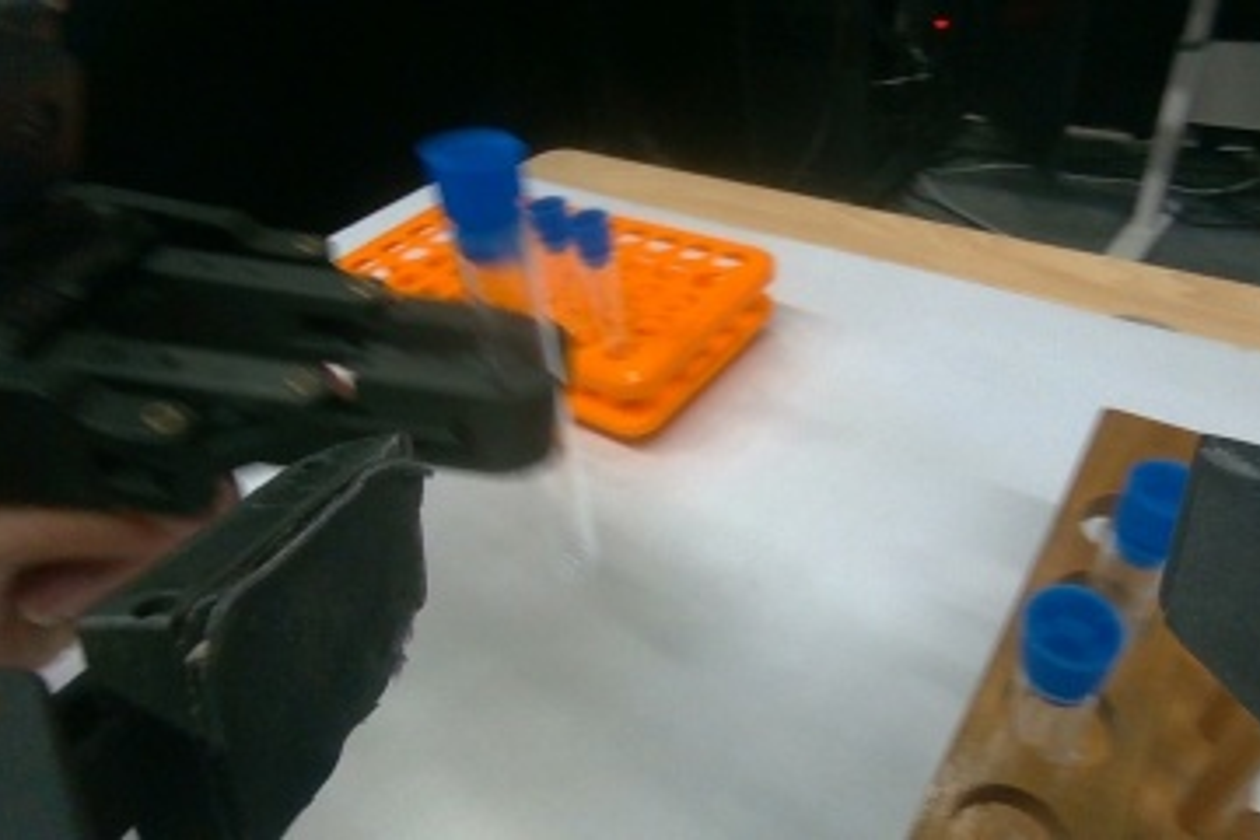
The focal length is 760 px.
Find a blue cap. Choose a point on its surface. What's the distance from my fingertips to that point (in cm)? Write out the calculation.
Where the fingertips would meet: pixel (772, 463), depth ≈ 11.2 cm
Blue cap: pixel (1072, 621), depth ≈ 13.3 cm
Forward = object depth − fingertip depth = 13.3 − 11.2 = 2.1 cm
Right of the fingertips ≈ 5.4 cm
Down from the fingertips ≈ 2.9 cm
Straight-line distance = √(forward² + right² + down²) = √(2.1² + 5.4² + 2.9²) = 6.5 cm
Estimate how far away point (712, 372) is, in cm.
38.1
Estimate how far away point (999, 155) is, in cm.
202.7
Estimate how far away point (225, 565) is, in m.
0.062
